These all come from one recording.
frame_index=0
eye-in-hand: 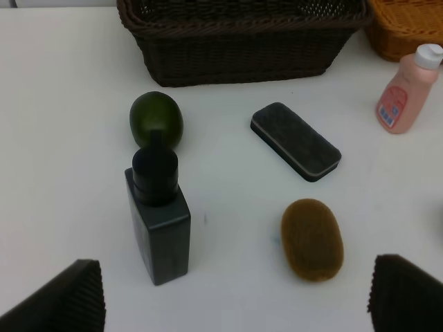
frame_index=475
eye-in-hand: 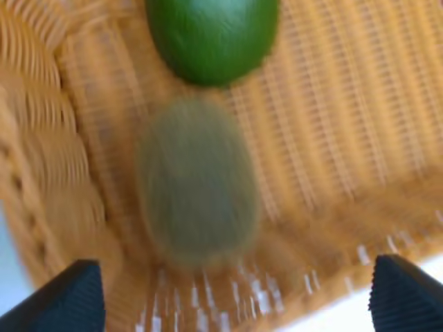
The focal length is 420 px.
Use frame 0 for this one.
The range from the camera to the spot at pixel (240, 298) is 15.2 inches.
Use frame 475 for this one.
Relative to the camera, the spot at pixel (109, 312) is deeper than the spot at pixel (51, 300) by 2.5 inches.
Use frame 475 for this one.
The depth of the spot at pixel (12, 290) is 7.9 inches.
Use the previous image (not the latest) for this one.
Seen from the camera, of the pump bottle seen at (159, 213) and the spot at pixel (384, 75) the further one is the spot at pixel (384, 75).
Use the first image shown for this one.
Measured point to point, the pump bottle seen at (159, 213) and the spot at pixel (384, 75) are 16.9 inches apart.
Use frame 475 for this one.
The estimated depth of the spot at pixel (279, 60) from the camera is 9.0 inches.
